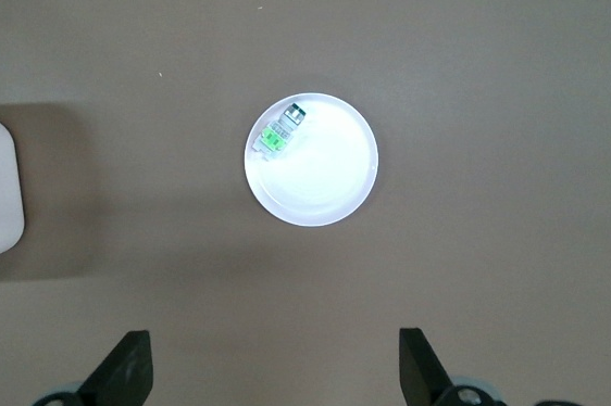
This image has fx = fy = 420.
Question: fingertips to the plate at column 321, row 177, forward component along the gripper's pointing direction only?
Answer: 43.7 cm

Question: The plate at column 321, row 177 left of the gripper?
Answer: no

